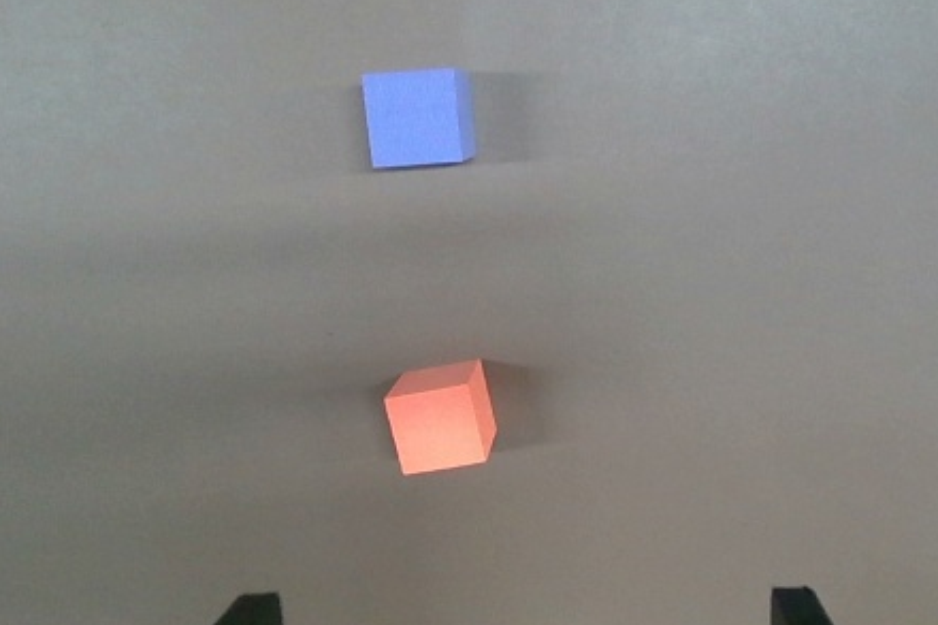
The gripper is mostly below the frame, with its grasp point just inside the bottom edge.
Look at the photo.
The straight-line distance between the gripper tips and the blue block at [418, 111] is 420 mm.
The TCP must translate sideways to align with the orange block at [438, 406], by 88 mm left.
The approach depth from the fingertips to the orange block at [438, 406] is about 418 mm.
